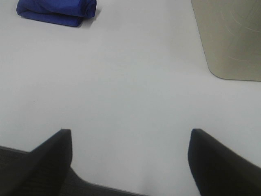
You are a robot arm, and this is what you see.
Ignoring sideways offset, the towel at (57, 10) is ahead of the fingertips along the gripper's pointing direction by 37.2 cm.
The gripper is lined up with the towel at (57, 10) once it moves 14.8 cm to the left and 7.6 cm up.
